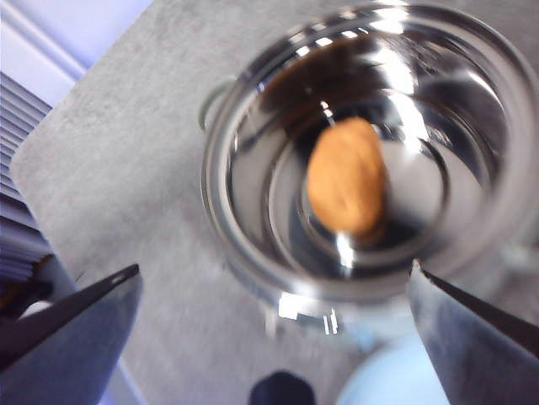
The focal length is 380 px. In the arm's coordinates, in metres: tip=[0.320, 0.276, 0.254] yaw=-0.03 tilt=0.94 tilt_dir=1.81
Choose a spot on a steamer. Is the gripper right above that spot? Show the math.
Steamer: pixel (227, 211)
Spot straight below the gripper: (366, 360)
Error right in the image ≈ -0.079 m
Error up in the image ≈ 0.094 m
Image right, in the arm's axes = (cos(yaw), sin(yaw)) = (cos(-0.03), sin(-0.03)) = (1.000, -0.030)
Image up, in the arm's axes = (-sin(yaw), cos(yaw)) = (0.030, 1.000)
Move = error right · image right + error up · image up = -0.079 · (1.000, -0.030) + 0.094 · (0.030, 1.000) = (-0.076, 0.096) m
Target = tip + move = (0.320, 0.276) + (-0.076, 0.096) = (0.244, 0.372) m
Length of the move = √((-0.076)² + 0.096²) = 0.122 m
Lined up (within 0.02 m)? 0.122 ≥ 0.02, so no
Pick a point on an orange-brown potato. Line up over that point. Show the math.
Orange-brown potato: pixel (345, 177)
Spot straight below the gripper: (366, 360)
Error right in the image ≈ 0.013 m (as if seen from straight overhead; perspective puts the point's pixel left of the landing spot)
Error up in the image ≈ 0.113 m
Image right, in the arm's axes = (cos(yaw), sin(yaw)) = (cos(-0.03), sin(-0.03)) = (1.000, -0.030)
Image up, in the arm's axes = (-sin(yaw), cos(yaw)) = (0.030, 1.000)
Move = error right · image right + error up · image up = 0.013 · (1.000, -0.030) + 0.113 · (0.030, 1.000) = (0.016, 0.113) m
Target = tip + move = (0.320, 0.276) + (0.016, 0.113) = (0.336, 0.389) m
Length of the move = √(0.016² + 0.113²) = 0.114 m
Lined up before the move (within 0.02 m)? 0.114 ≥ 0.02, so no
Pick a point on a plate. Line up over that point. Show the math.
Plate: pixel (396, 380)
Spot straight below the gripper: (366, 360)
Error right in the image ≈ 0.023 m
Error up in the image ≈ -0.016 m
Image right, in the arm's axes = (cos(yaw), sin(yaw)) = (cos(-0.03), sin(-0.03)) = (1.000, -0.030)
Image up, in the arm's axes = (-sin(yaw), cos(yaw)) = (0.030, 1.000)
Move = error right · image right + error up · image up = 0.023 · (1.000, -0.030) + (-0.016) · (0.030, 1.000) = (0.023, -0.017) m
Target = tip + move = (0.320, 0.276) + (0.023, -0.017) = (0.343, 0.259) m
Length of the move = √(0.023² + (-0.017)²) = 0.029 m
Lined up before the move (within 0.02 m)? 0.029 ≥ 0.02, so no
